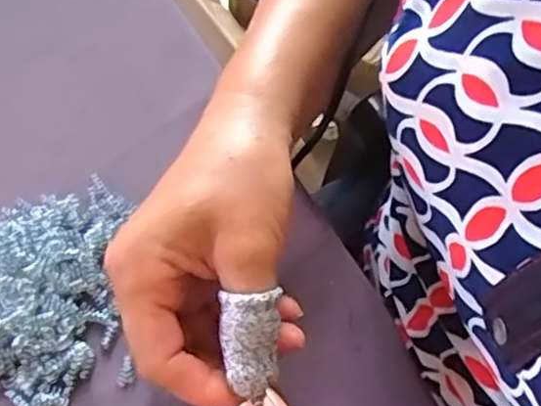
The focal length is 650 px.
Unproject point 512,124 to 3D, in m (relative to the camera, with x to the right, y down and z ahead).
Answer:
(0.084, -0.027, 0.227)

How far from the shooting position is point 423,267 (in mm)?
319

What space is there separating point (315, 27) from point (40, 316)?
0.194 metres

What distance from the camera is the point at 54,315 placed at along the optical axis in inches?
12.62

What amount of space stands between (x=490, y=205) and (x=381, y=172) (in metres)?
0.250

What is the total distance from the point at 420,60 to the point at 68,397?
222 millimetres

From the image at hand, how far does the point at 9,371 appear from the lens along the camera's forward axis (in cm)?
31.4

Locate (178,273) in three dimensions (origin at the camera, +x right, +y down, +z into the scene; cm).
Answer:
(-3.6, 2.8, 25.8)

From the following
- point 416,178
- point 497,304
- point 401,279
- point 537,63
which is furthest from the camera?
point 401,279

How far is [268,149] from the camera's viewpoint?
27.2cm

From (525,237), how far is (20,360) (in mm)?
234

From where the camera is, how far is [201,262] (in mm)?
262

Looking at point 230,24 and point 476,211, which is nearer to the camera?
point 476,211

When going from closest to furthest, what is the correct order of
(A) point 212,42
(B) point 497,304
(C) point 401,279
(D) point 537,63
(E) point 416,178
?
(D) point 537,63 → (B) point 497,304 → (E) point 416,178 → (C) point 401,279 → (A) point 212,42

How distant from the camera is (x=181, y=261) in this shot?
257 millimetres

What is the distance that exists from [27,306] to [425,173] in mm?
197

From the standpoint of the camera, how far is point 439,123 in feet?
0.827

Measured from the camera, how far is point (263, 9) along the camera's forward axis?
1.131 ft

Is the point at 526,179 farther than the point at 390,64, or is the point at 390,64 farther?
the point at 390,64

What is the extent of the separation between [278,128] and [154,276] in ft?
0.268

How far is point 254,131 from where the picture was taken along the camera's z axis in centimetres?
27.5

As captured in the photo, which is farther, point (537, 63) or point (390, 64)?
point (390, 64)

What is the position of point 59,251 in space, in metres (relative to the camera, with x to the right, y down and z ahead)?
(-0.108, 0.025, 0.334)
